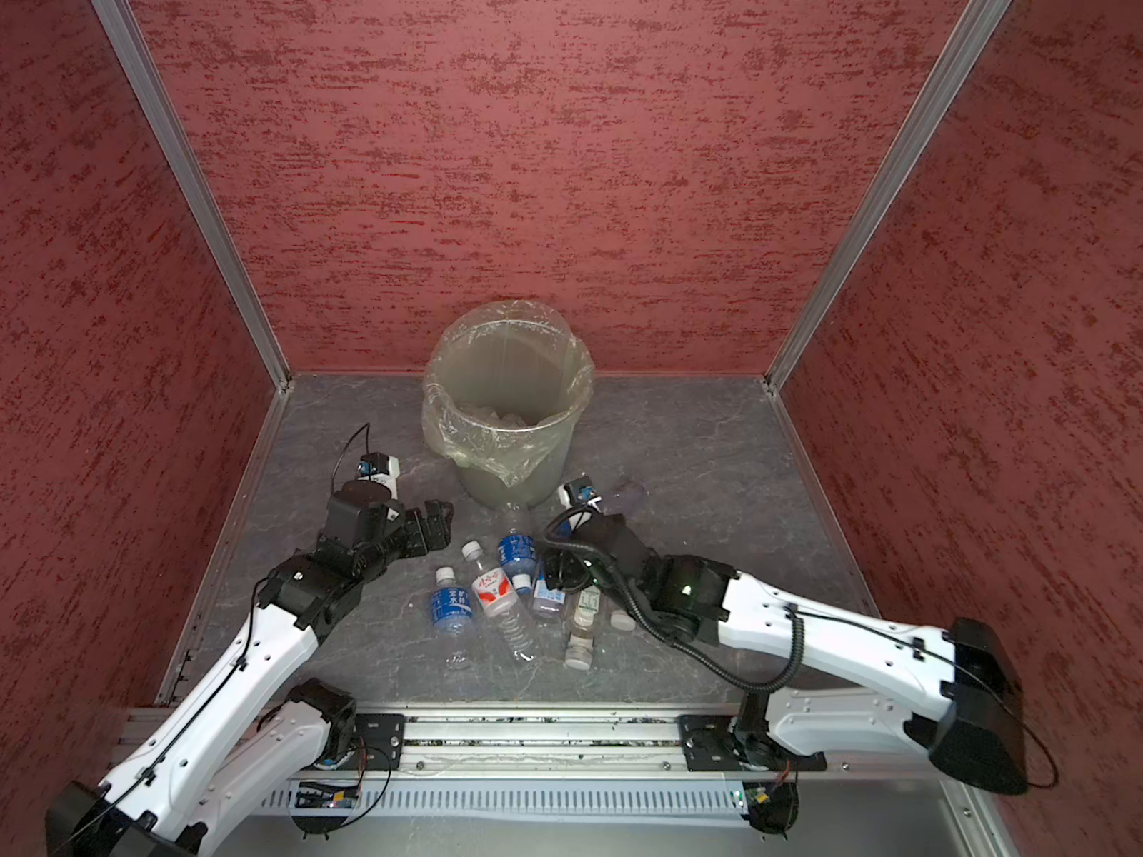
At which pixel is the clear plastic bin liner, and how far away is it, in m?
(503, 378), 1.024 m
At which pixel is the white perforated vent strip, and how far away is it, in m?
(373, 801), 0.712 m
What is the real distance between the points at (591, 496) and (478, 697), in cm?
39.7
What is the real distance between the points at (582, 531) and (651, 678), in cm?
39.5
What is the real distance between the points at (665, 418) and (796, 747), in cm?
67.7
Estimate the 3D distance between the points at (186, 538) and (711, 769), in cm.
92.9
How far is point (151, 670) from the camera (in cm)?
83.4
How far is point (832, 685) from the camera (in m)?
0.82
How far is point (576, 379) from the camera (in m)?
0.87
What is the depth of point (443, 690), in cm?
81.1
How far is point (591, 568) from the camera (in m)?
0.57
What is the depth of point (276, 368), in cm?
123.6
